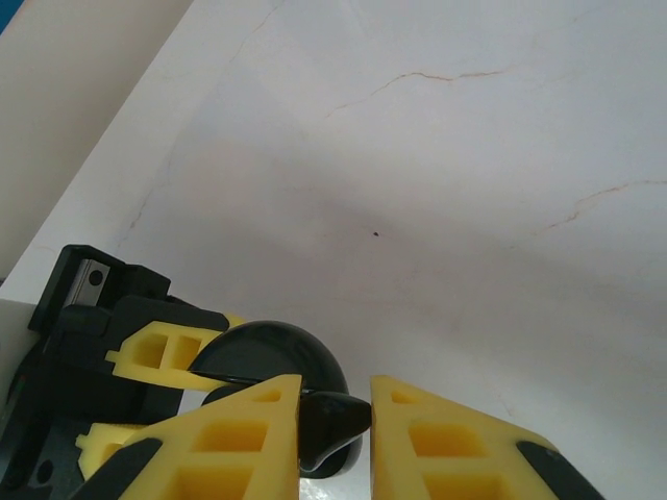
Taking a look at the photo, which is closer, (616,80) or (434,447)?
(434,447)

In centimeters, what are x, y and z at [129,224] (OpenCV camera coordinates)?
(-20.3, -2.4, 41.2)

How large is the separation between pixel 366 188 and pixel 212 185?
0.159 metres

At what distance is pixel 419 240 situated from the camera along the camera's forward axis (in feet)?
0.772

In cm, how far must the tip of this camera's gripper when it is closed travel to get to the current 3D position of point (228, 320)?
5.5

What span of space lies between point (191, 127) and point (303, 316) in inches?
10.40

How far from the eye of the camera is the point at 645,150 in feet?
0.625

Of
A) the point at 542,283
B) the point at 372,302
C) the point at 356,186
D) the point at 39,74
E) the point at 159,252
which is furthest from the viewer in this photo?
the point at 39,74

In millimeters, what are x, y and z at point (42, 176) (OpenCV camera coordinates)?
(-402, -100, 565)

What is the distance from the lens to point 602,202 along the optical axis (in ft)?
0.630

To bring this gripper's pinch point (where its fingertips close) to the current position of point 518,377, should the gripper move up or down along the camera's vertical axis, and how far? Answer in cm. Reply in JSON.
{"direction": "down", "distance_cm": 2.4}

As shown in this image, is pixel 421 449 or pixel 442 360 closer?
pixel 421 449

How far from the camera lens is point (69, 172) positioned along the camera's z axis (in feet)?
1.921

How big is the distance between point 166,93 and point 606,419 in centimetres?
50.8

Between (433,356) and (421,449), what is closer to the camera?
(421,449)

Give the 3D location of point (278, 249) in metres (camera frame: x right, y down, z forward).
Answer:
(-0.036, 0.001, 0.291)

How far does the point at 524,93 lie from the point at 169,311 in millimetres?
223

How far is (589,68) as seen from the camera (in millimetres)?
220

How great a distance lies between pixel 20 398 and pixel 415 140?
235mm

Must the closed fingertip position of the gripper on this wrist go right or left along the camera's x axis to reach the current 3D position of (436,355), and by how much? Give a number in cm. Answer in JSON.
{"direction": "right", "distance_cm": 5.2}

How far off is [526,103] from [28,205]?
2.074ft

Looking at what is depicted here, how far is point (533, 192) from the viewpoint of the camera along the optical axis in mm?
211

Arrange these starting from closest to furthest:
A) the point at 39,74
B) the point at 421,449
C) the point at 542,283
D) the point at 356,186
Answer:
the point at 421,449, the point at 542,283, the point at 356,186, the point at 39,74

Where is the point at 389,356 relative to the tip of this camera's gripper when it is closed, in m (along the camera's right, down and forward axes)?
(0.030, 0.024, 0.125)

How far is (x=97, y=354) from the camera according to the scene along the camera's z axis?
0.131m

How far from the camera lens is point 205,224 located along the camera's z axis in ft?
1.135

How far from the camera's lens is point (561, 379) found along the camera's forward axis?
0.573 ft
